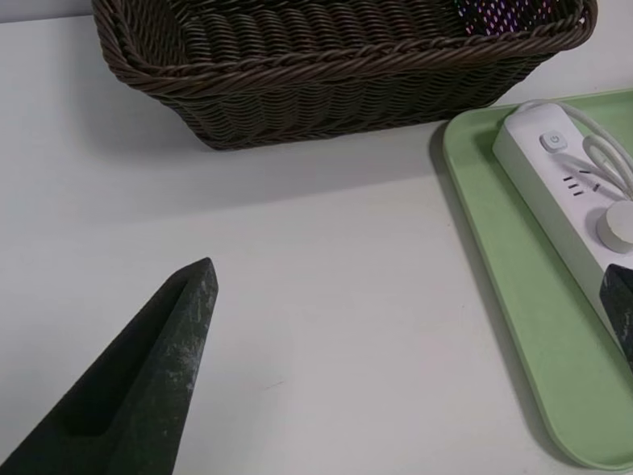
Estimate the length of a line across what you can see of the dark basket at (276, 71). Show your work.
True size ≈ 26.1 cm
Edge pixels: (115, 74), (527, 74)
Size in pixels = 527 − 115 = 412 px
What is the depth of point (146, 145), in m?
0.374
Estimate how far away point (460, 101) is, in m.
0.378
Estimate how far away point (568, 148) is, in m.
0.358
